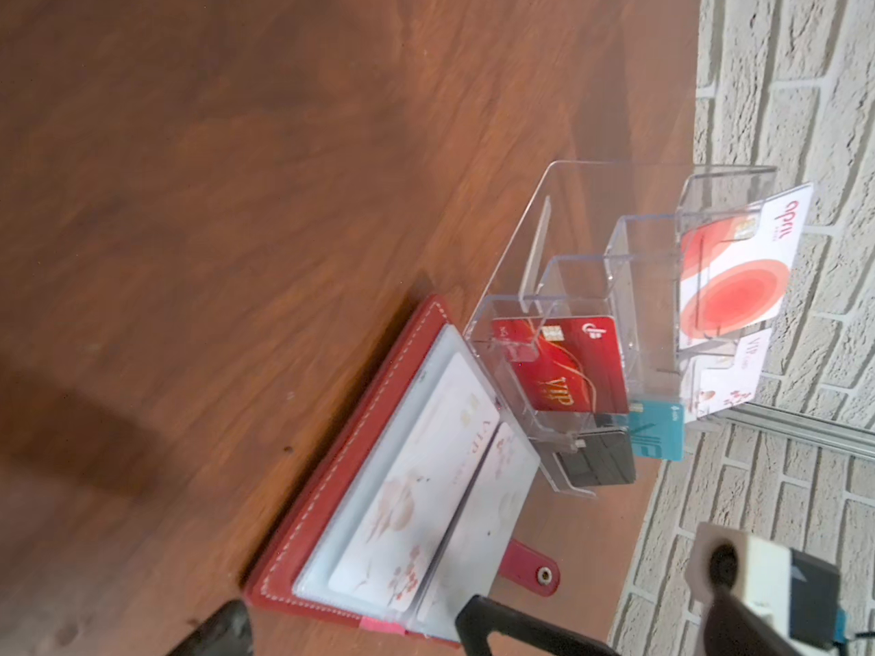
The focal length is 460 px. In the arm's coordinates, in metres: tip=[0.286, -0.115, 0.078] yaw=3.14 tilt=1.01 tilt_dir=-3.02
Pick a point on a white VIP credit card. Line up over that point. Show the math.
White VIP credit card: at (390, 553)
Going straight down, the gripper lands at: (265, 503)
Gap right in the image: about 0.036 m
Gap up in the image: about -0.040 m
Image right, in the arm's axes = (cos(yaw), sin(yaw)) = (cos(3.14), sin(3.14)) = (-1.000, 0.002)
Image up, in the arm's axes = (-sin(yaw), cos(yaw)) = (-0.002, -1.000)
Move = gap right * image right + gap up * image up = 0.036 * (-1.000, 0.002) + (-0.040) * (-0.002, -1.000) = (-0.036, 0.040) m
New position = tip + move = (0.286, -0.115) + (-0.036, 0.040) = (0.250, -0.075) m
Distance to move = sqrt((-0.036)^2 + 0.040^2) = 0.054 m
Lined up to begin with (within 0.02 m)? 0.054 >= 0.02, so no
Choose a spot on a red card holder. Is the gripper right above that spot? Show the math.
Red card holder: at (303, 524)
Going straight down, the gripper lands at: (265, 503)
Gap right in the image: about 0.008 m
Gap up in the image: about -0.010 m
Image right, in the arm's axes = (cos(yaw), sin(yaw)) = (cos(3.14), sin(3.14)) = (-1.000, 0.002)
Image up, in the arm's axes = (-sin(yaw), cos(yaw)) = (-0.002, -1.000)
Move = gap right * image right + gap up * image up = 0.008 * (-1.000, 0.002) + (-0.010) * (-0.002, -1.000) = (-0.008, 0.010) m
New position = tip + move = (0.286, -0.115) + (-0.008, 0.010) = (0.278, -0.105) m
Distance to move = sqrt((-0.008)^2 + 0.010^2) = 0.013 m
Lined up (within 0.02 m)? 0.013 < 0.02, so yes
